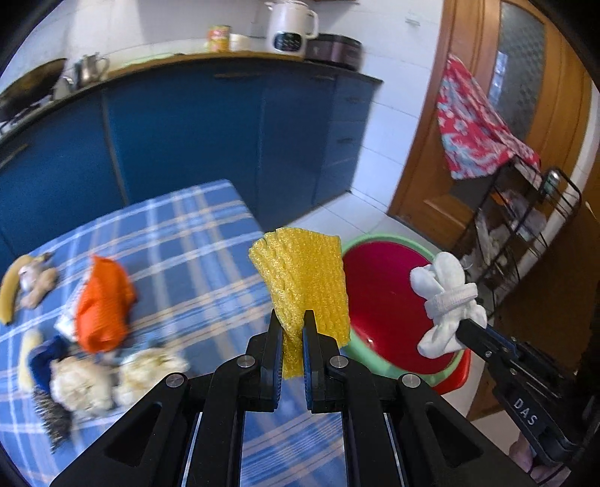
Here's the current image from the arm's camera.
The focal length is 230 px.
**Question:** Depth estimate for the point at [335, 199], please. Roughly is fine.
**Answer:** Roughly 1.40 metres from the viewpoint.

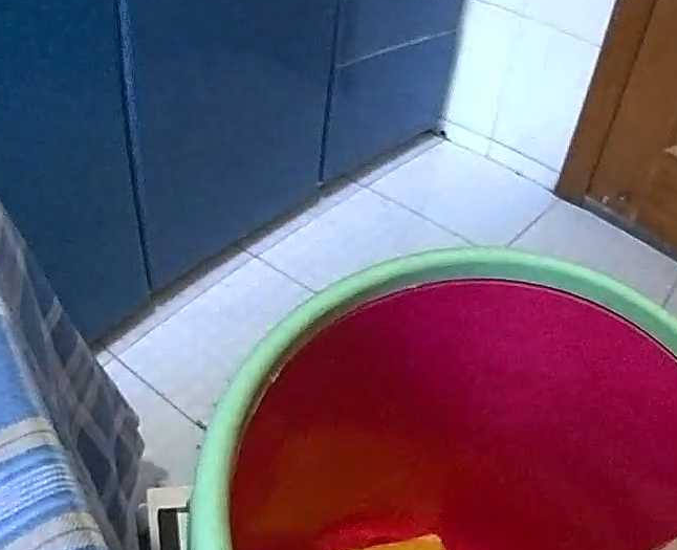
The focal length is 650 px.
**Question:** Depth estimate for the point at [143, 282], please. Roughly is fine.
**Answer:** Roughly 0.91 metres from the viewpoint.

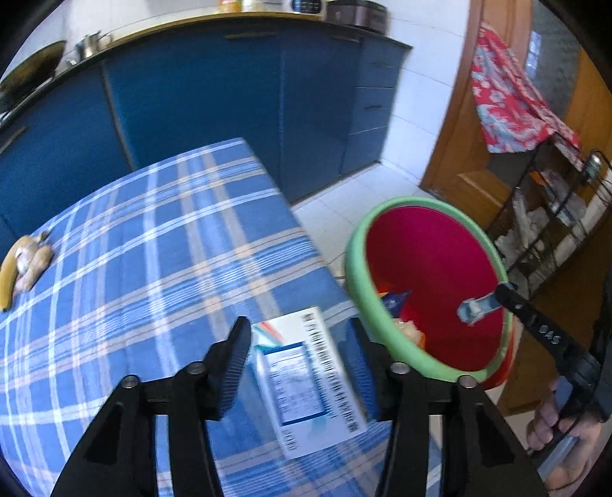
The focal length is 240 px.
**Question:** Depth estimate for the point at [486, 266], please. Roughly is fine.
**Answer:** Roughly 0.27 metres from the viewpoint.

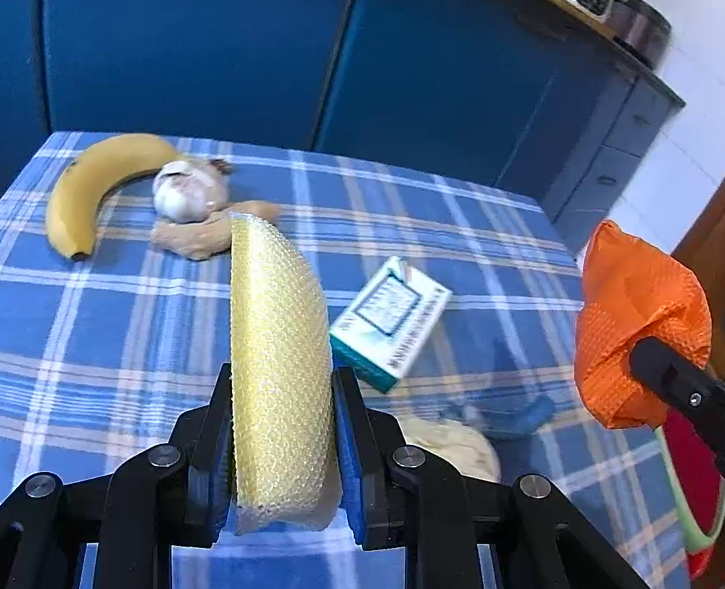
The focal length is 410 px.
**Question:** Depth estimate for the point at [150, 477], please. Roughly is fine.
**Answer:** Roughly 0.07 metres from the viewpoint.

